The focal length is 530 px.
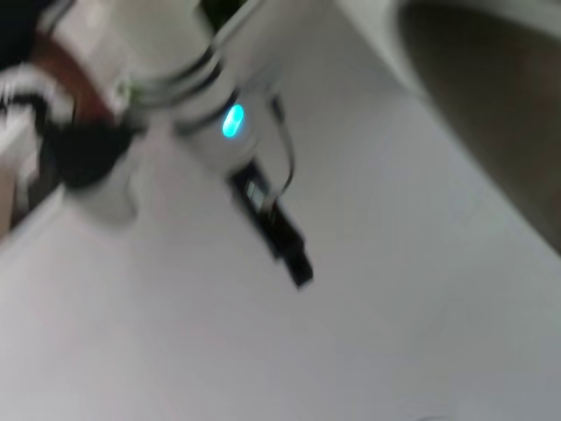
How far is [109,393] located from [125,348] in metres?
0.06

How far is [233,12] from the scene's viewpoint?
0.70 m

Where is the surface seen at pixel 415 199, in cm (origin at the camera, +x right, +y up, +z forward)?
(15.2, 1.4, 57.5)

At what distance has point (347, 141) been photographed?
613 mm

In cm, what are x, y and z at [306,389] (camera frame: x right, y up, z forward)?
(3.4, -18.8, 57.0)

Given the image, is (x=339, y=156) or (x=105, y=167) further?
(x=339, y=156)

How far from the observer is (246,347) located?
601 millimetres

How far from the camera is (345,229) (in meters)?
0.59

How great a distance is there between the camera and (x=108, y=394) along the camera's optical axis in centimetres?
64.3

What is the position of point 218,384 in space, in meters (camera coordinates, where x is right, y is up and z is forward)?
(-0.063, -0.193, 0.602)

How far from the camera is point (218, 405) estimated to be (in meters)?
0.60

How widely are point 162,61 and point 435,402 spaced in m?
0.40

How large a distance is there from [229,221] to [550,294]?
13.71 inches

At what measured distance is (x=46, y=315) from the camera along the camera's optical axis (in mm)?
694

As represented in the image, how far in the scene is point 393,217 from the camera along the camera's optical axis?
1.897 ft

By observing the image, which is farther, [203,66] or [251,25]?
[251,25]

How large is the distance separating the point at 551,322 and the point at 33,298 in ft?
2.00

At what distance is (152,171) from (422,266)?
1.161 ft

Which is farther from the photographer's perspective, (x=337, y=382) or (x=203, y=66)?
(x=337, y=382)

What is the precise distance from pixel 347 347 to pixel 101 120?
0.33 m

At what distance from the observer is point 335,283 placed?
583 mm
